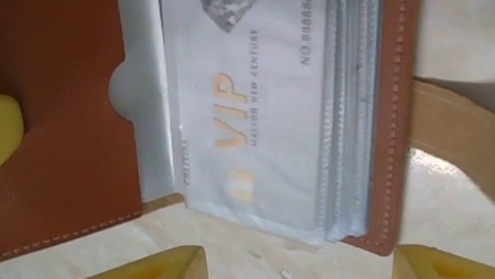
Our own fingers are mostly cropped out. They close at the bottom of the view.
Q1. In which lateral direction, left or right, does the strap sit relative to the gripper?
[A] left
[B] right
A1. [B]

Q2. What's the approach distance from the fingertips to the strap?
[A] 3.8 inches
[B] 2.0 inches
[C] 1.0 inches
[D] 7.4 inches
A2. [B]

